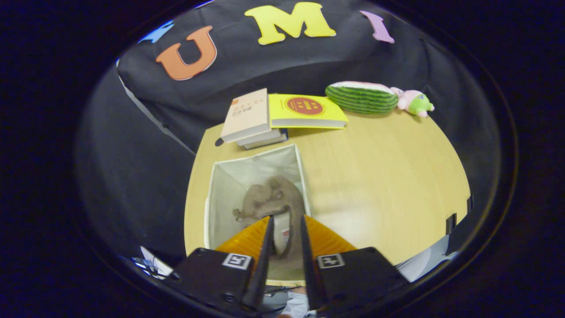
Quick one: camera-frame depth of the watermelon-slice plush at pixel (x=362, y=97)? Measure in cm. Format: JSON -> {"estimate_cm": 41.8}
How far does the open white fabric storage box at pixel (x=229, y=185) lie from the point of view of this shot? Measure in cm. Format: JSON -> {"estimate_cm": 34.0}
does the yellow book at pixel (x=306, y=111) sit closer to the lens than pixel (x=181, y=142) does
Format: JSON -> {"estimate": true}
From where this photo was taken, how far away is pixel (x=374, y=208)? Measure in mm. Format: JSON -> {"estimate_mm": 319}
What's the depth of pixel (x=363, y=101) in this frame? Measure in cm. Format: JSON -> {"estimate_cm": 42.8}
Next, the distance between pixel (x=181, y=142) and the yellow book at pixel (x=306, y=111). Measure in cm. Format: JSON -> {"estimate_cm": 85.3}
